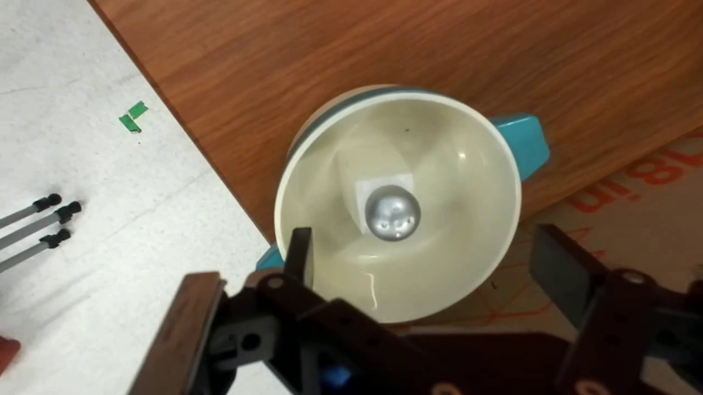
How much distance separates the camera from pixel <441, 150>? In this image, the depth of pixel <441, 150> is roughly 23cm.
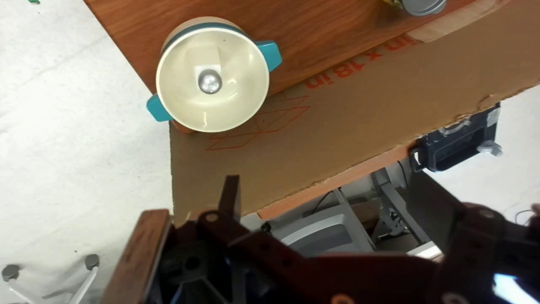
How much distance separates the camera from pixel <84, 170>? In this image, the depth of pixel <84, 170> is roughly 127cm.
